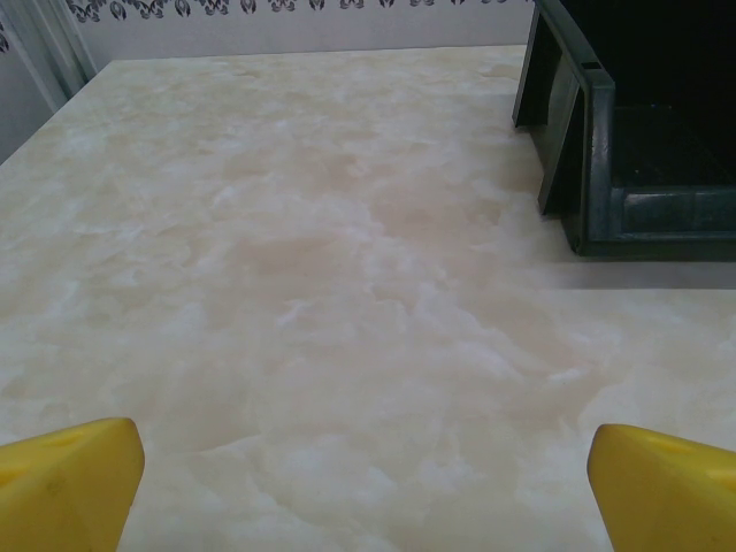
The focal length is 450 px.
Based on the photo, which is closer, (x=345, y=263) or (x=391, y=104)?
(x=345, y=263)

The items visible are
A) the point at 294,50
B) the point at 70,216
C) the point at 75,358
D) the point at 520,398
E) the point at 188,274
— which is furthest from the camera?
the point at 294,50

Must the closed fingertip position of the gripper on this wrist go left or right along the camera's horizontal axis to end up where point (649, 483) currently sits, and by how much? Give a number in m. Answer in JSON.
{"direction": "right", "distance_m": 0.048}

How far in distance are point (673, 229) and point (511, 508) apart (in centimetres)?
12.7

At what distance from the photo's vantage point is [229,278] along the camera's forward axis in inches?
8.86

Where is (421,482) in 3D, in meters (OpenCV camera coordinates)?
(0.021, 0.069, 0.153)

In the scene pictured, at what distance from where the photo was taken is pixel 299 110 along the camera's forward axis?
33.8 cm

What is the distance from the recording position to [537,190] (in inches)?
10.15

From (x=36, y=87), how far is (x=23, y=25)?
0.048 meters

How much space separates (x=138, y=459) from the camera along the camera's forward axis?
94 millimetres

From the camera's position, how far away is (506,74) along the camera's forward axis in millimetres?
360

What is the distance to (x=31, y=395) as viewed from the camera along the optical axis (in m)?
0.186

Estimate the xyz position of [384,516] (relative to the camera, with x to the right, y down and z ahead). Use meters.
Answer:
(0.008, 0.077, 0.147)

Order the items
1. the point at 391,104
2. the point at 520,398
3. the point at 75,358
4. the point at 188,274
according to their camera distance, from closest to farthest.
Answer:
the point at 520,398, the point at 75,358, the point at 188,274, the point at 391,104

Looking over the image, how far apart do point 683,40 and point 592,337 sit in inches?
8.62

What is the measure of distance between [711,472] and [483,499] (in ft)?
0.296

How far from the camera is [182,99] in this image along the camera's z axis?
1.197ft

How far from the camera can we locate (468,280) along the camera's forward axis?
8.46 inches

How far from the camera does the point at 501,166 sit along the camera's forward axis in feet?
0.905

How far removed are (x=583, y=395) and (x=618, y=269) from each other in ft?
0.245

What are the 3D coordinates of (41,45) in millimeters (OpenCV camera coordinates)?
(-282, -208, 397)

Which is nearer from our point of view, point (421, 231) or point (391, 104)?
point (421, 231)

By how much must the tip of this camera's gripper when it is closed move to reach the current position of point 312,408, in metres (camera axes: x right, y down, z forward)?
(-0.019, 0.015, 0.081)

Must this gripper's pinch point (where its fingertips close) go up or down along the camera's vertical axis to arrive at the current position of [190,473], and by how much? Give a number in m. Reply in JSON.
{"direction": "down", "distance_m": 0.035}

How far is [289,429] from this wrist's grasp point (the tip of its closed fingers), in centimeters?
8.3

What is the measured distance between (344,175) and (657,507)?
235mm

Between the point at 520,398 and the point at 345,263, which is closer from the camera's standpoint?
the point at 520,398
